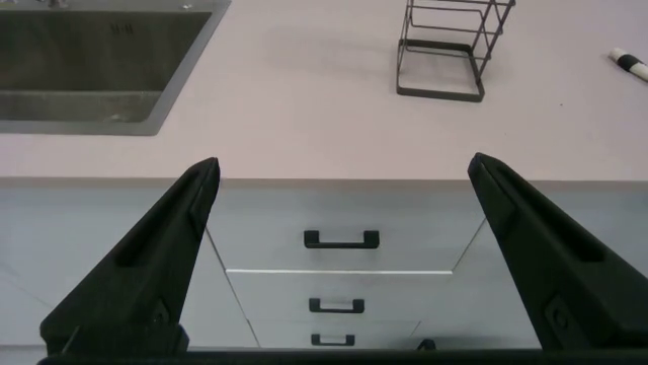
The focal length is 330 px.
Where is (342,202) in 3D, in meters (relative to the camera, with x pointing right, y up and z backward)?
(0.021, -0.017, -0.397)

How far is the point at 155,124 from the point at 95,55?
456 millimetres

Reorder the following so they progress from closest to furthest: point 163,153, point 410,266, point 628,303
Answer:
point 628,303 < point 163,153 < point 410,266

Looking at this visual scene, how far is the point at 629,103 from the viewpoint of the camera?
0.459m

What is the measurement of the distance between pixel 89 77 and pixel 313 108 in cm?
60.9

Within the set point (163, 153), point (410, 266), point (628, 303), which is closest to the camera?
point (628, 303)

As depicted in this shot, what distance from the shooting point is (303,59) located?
527mm

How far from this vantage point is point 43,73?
734mm

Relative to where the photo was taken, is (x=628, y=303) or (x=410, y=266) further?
(x=410, y=266)

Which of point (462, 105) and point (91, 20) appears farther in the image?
point (91, 20)

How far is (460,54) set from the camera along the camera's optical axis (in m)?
0.541

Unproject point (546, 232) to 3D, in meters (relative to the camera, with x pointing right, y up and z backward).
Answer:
(0.058, -0.012, -0.088)

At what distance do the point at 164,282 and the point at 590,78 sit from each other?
0.637 meters

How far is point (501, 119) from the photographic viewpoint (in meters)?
0.430

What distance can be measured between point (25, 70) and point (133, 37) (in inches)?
10.69

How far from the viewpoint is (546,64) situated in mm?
531

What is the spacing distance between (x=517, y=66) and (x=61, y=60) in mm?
896

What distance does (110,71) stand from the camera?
2.400 ft

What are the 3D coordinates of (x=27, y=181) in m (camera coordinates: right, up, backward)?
(-0.325, 0.006, -0.363)

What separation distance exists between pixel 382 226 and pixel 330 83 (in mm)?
214

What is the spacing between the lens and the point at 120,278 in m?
0.075

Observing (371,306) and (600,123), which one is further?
(371,306)

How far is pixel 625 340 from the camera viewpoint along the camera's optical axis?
0.065m
